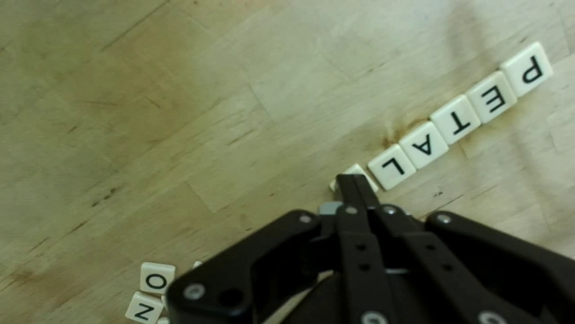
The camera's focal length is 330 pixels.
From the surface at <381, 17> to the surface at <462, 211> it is 114 mm.
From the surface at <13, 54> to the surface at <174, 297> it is 140 mm.
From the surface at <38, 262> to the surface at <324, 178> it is 168 mm.
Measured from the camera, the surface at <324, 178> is 174 mm away.
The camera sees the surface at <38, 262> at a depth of 187 mm.
